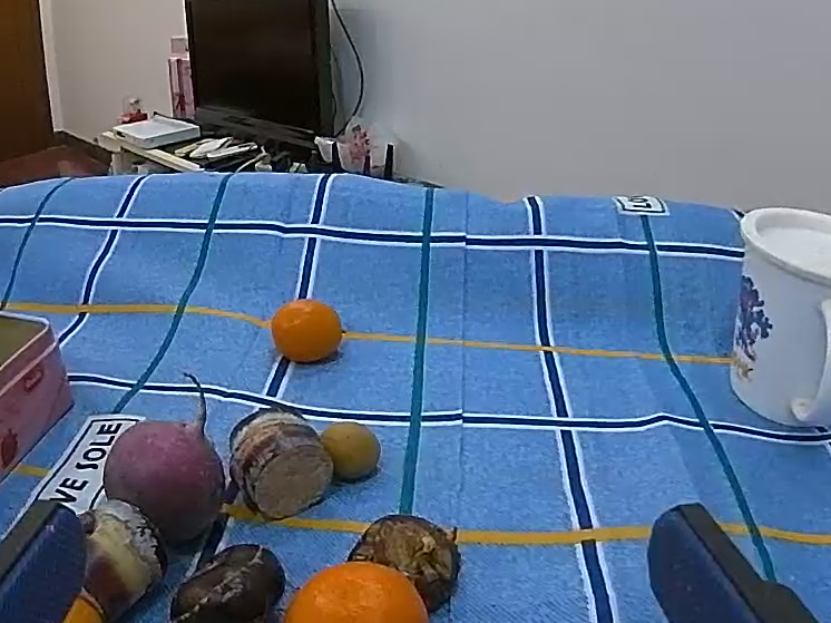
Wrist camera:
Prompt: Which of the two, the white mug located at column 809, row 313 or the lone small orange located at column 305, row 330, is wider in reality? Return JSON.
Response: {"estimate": "white mug"}

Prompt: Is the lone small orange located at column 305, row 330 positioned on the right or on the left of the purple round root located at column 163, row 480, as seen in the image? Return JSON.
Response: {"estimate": "right"}

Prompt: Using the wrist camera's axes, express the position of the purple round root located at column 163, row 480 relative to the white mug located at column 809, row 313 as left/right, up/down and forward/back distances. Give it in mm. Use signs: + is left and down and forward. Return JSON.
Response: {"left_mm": 297, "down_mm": 63, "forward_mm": -41}

